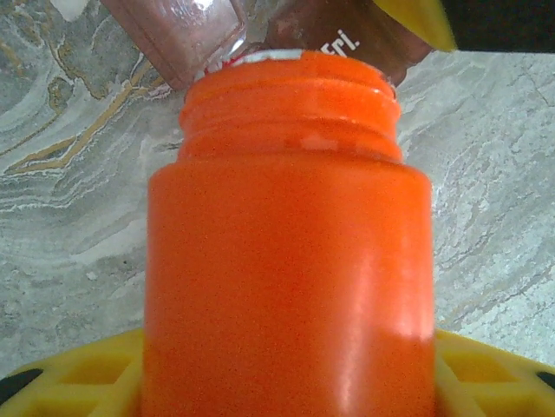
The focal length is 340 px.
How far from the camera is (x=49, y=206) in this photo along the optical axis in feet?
0.34

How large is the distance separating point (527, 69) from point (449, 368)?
0.14 meters

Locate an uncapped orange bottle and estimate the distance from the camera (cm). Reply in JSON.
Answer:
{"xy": [288, 287], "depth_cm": 5.0}

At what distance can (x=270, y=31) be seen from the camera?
10.0 centimetres

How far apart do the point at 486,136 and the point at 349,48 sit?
0.08 meters

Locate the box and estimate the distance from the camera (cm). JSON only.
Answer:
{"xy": [347, 39], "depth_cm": 10.0}

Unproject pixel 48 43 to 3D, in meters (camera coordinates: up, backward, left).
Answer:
(0.050, -0.101, 0.070)

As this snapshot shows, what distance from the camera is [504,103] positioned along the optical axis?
0.14m

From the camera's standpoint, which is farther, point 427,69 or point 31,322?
point 427,69

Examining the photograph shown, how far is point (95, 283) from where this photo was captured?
109 millimetres

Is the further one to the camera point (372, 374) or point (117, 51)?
point (117, 51)

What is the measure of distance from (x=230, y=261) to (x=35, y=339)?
94mm

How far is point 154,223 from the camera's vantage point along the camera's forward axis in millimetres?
61

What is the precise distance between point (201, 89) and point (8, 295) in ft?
0.31

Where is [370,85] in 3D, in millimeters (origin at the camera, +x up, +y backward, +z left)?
(22, -61, -16)

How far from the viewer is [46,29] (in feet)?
0.33

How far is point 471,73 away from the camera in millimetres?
135

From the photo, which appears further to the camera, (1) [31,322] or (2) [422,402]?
(1) [31,322]

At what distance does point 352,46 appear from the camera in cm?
10.0
